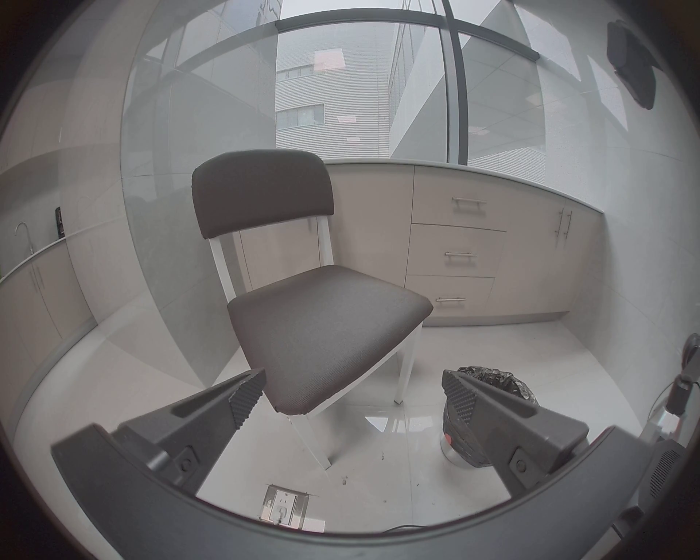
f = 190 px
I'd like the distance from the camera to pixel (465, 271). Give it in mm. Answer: 776 millimeters
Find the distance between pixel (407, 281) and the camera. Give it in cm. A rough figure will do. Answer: 83 centimeters
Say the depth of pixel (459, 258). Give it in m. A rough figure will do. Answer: 0.75 meters
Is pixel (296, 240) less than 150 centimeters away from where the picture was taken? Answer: yes
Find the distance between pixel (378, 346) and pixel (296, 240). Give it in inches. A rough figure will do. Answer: 25 inches
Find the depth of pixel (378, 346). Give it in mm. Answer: 293 millimeters
